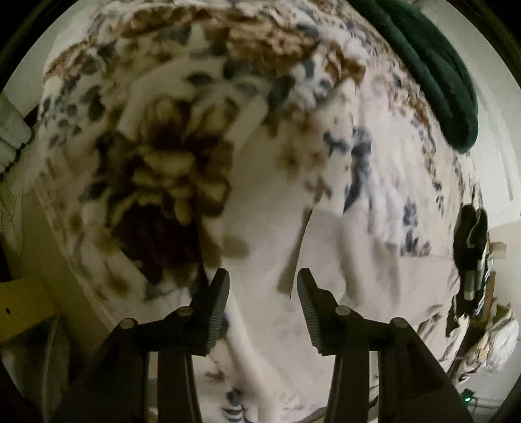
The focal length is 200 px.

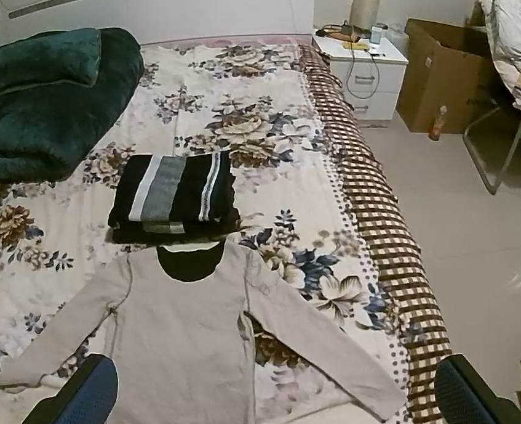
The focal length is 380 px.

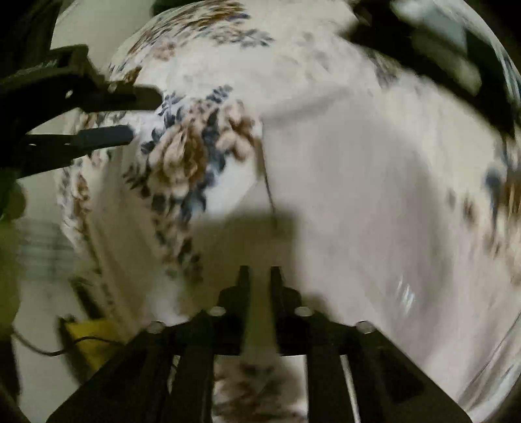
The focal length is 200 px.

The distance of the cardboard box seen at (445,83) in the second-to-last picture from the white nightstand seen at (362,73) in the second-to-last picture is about 48 centimeters.
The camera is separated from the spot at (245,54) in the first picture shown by 16 centimeters.
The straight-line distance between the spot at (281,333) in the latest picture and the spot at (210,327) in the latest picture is 3 centimeters.
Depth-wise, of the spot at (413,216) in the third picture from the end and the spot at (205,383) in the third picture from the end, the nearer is the spot at (205,383) in the third picture from the end.
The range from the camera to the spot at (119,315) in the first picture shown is 12 centimeters.
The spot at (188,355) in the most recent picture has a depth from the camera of 5 centimeters.
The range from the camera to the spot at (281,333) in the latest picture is 7 centimeters.
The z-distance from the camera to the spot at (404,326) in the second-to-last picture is 74 centimeters.
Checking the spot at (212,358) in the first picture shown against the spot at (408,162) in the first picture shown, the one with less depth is the spot at (212,358) in the first picture shown.
